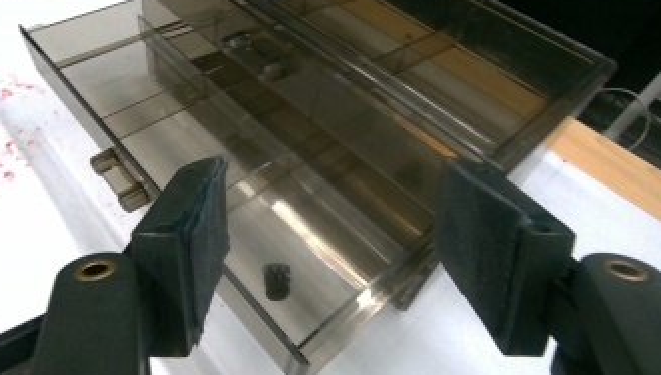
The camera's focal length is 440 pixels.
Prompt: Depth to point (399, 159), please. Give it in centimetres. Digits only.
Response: 17.2

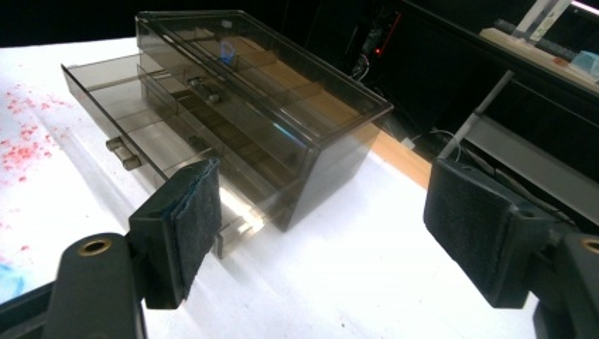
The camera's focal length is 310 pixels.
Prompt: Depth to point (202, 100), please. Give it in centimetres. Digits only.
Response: 27.9

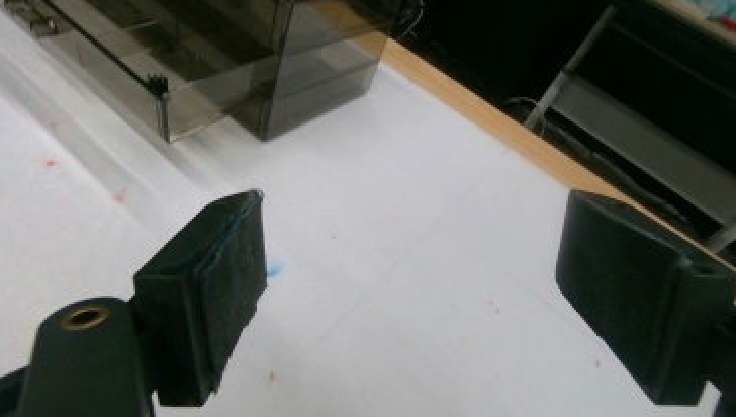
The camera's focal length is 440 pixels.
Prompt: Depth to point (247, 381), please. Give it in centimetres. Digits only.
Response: 20.1

